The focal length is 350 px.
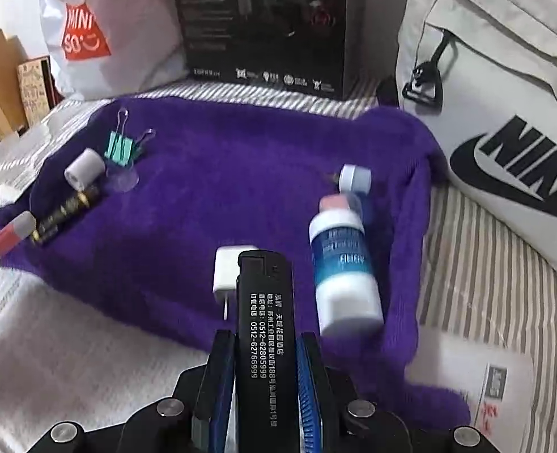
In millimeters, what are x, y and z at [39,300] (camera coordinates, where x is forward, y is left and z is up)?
(228, 192, -56)

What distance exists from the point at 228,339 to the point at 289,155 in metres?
0.223

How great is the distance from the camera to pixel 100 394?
0.180 metres

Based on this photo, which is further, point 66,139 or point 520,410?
point 66,139

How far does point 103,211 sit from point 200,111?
0.134m

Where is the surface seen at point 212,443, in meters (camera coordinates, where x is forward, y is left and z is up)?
(0.067, 0.015, -0.049)

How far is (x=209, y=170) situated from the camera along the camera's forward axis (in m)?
0.304

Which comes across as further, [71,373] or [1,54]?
[1,54]

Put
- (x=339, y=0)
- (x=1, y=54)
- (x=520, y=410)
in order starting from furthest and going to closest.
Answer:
(x=1, y=54)
(x=339, y=0)
(x=520, y=410)

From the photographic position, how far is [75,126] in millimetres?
404

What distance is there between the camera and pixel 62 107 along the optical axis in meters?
0.453

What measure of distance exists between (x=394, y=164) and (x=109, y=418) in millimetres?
277

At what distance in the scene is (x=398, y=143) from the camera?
0.889 ft

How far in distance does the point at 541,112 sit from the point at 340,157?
6.77 inches

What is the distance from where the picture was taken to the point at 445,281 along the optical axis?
224 mm

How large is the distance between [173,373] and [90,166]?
8.39 inches

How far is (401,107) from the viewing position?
0.289m

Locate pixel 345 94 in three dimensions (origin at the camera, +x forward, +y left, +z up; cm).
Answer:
(38.3, -7.9, 15.4)

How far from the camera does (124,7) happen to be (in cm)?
32.1

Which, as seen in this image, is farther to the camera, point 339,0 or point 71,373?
point 339,0

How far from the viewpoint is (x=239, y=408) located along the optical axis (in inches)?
4.05

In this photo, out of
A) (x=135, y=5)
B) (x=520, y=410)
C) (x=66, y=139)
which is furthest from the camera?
(x=66, y=139)

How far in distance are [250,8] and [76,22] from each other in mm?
214
